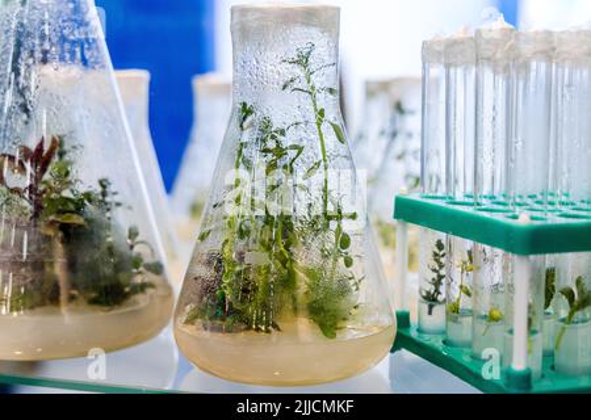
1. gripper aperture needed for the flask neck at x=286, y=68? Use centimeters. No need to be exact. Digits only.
4
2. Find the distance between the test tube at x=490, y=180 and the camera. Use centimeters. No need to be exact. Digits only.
50
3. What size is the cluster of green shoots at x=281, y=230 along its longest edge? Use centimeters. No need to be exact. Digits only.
11
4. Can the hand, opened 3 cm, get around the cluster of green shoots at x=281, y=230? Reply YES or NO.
NO
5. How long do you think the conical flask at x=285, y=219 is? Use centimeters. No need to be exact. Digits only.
15
